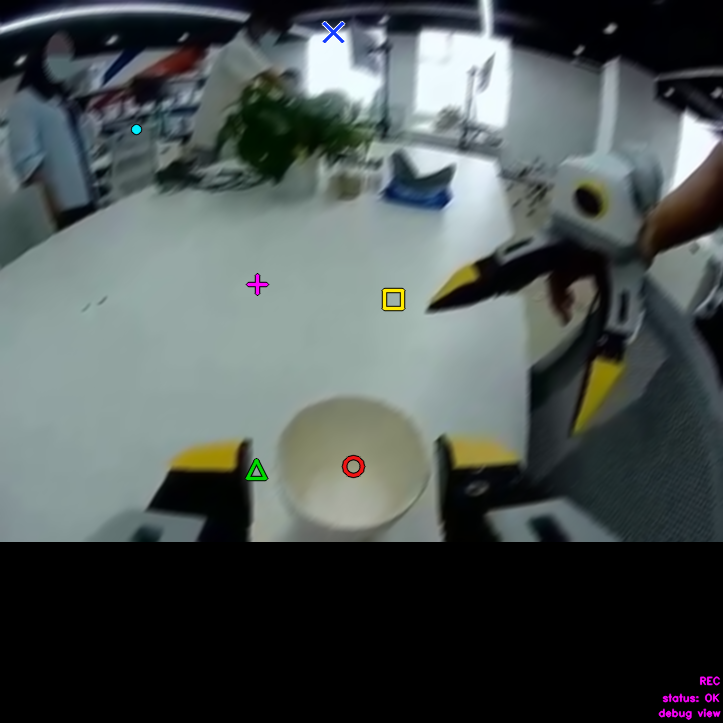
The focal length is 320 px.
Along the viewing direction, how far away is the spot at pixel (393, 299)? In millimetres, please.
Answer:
roughly 435 mm
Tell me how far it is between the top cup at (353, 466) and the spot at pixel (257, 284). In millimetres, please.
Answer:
roughly 355 mm
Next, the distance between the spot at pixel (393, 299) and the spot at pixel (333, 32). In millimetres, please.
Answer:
roughly 6180 mm
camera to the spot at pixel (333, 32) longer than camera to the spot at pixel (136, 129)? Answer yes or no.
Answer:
yes
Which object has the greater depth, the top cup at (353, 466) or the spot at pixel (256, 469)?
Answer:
the spot at pixel (256, 469)
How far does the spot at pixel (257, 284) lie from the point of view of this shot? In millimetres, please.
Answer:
roughly 446 mm
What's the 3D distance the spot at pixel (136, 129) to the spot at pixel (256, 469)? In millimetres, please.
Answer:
roughly 2424 mm
